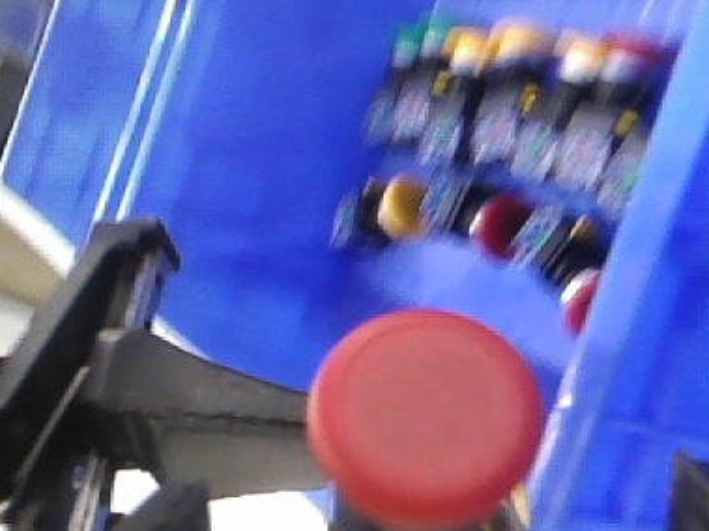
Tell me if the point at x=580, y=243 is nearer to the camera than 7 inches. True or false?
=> false
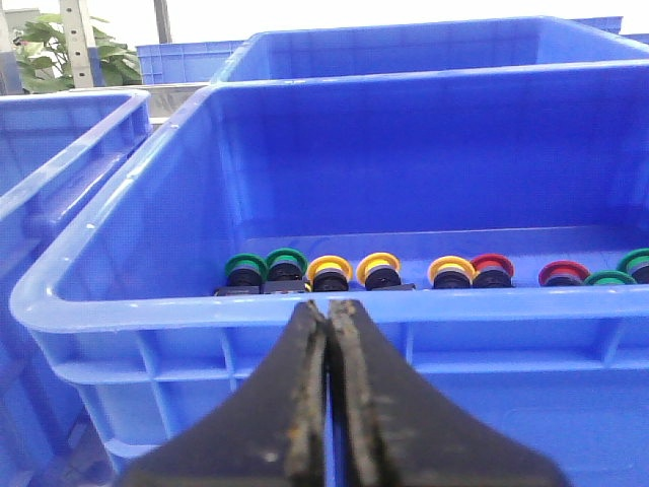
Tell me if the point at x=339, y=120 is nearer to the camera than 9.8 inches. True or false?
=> false
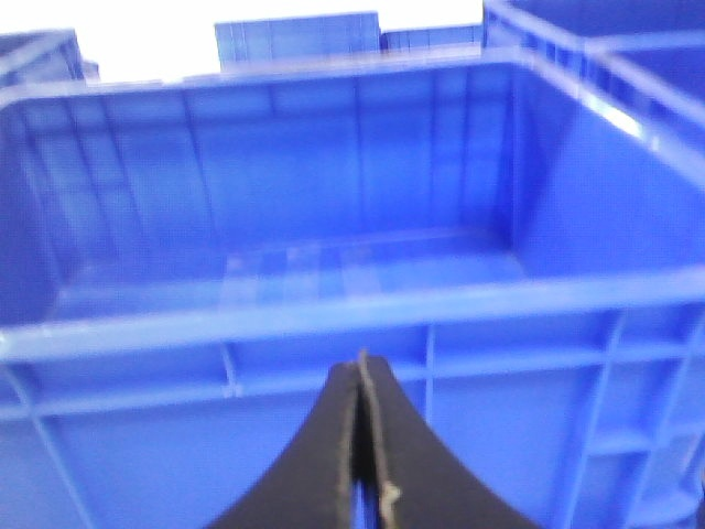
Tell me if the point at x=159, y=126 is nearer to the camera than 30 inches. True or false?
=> true
